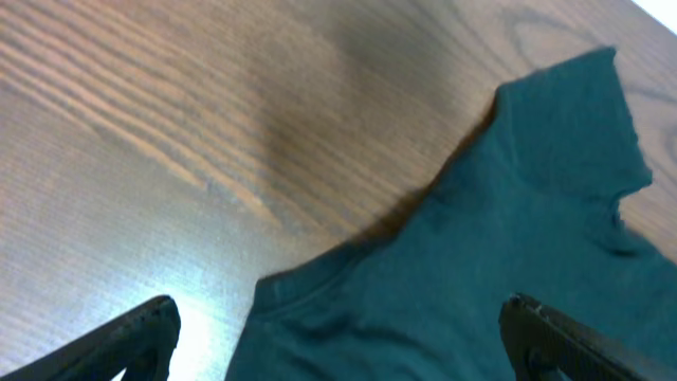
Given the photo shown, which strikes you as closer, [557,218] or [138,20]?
[138,20]

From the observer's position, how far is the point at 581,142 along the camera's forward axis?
312mm

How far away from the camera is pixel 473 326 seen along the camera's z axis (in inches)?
10.91

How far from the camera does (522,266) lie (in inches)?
11.44

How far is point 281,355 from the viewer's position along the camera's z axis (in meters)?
0.241

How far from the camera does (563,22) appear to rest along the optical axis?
31.5cm

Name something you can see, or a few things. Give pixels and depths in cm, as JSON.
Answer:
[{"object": "shirt", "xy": [508, 243], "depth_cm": 28.8}]

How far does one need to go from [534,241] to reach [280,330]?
0.733 ft

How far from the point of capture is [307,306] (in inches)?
9.70

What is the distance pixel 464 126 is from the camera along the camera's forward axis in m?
0.285

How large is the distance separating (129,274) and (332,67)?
203mm

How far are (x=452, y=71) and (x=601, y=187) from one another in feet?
0.586

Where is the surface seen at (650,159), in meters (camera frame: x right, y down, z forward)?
(0.299, -0.031, 0.329)

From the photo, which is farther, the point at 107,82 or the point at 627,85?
the point at 627,85

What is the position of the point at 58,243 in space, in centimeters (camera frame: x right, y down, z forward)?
(-17.9, 3.3, 21.5)

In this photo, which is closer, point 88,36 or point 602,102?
point 88,36

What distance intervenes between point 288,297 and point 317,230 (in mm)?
52

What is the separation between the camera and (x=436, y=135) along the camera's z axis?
27.9cm
